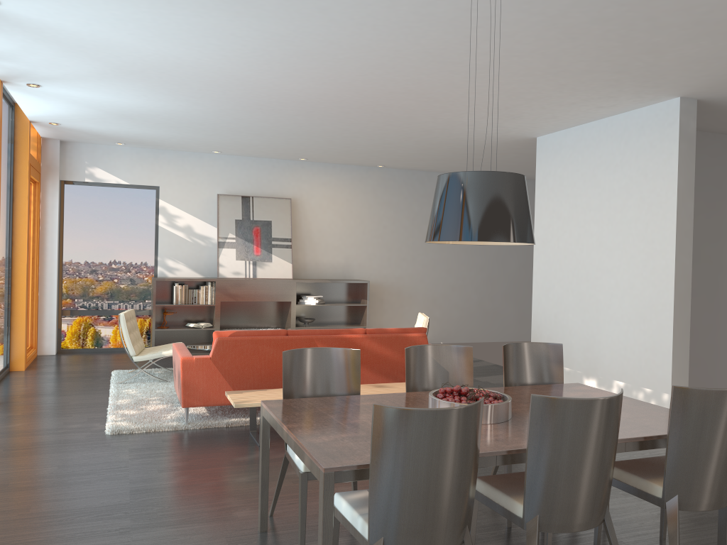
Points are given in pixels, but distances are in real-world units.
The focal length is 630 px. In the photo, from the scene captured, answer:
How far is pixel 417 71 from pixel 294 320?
539 centimetres

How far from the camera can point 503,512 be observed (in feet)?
9.10

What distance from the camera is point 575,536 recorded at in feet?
11.4

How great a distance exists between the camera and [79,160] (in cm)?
942

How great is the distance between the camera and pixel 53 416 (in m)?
5.76

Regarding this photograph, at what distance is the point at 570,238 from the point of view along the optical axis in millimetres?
7496

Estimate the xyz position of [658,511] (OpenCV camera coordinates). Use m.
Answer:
(1.81, 1.50, 3.87)

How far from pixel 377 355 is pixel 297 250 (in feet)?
16.3

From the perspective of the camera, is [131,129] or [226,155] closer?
[131,129]

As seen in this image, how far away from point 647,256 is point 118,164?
750 cm

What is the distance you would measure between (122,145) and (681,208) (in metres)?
7.69

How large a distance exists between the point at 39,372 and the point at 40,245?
2164mm

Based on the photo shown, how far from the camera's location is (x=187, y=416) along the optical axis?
5.48 metres

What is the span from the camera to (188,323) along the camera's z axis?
31.4 feet

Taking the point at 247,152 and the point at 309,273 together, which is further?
the point at 309,273

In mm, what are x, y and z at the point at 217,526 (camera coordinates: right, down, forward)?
(-808, 1440, 3488)

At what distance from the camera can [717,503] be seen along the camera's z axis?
9.54ft

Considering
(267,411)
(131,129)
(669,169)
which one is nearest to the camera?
(267,411)

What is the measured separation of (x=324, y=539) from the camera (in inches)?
93.7

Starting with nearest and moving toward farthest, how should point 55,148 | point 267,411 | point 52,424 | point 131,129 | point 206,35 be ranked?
point 267,411, point 206,35, point 52,424, point 131,129, point 55,148

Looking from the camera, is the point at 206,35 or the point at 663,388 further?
the point at 663,388

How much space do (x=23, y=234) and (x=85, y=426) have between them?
11.7 feet

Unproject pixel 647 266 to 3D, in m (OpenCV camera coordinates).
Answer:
(2.88, -0.01, 6.39)
